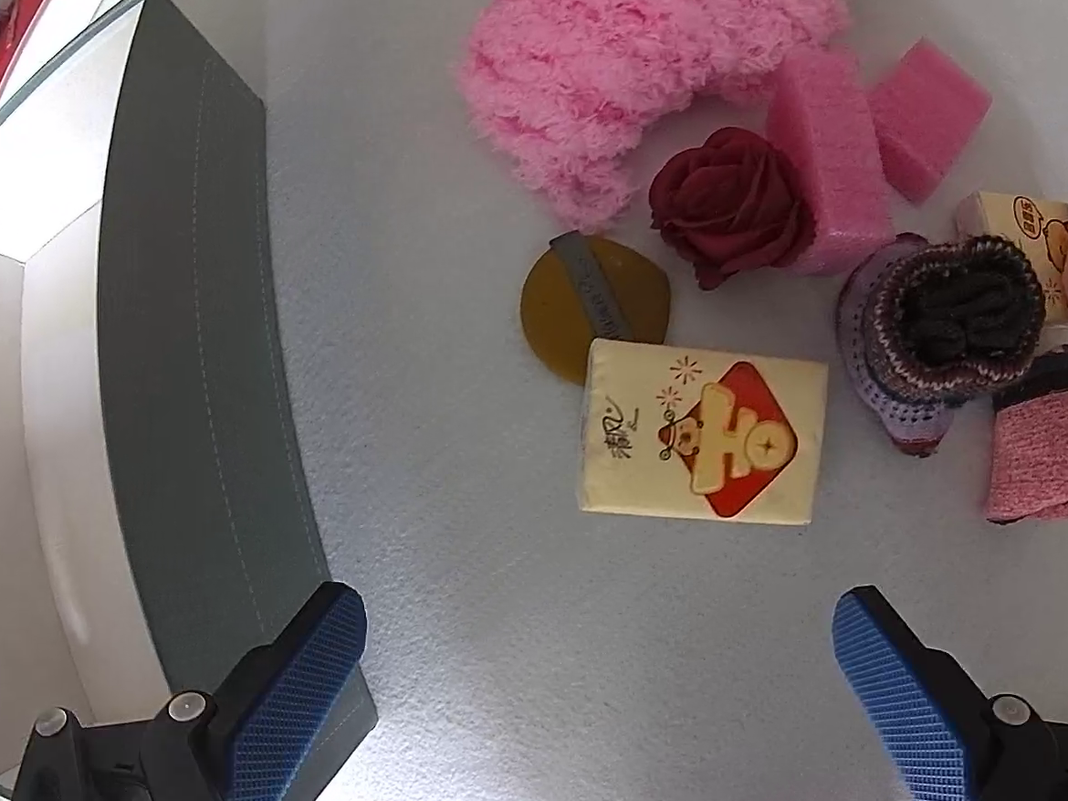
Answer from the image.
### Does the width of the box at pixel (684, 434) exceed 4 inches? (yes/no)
No

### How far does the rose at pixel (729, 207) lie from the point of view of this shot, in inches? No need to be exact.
6 inches

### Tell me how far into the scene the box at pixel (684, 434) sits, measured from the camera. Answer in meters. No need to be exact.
0.17 meters

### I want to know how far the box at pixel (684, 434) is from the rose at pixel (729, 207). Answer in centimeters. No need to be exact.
7 centimeters

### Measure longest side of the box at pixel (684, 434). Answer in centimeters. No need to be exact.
8 centimeters

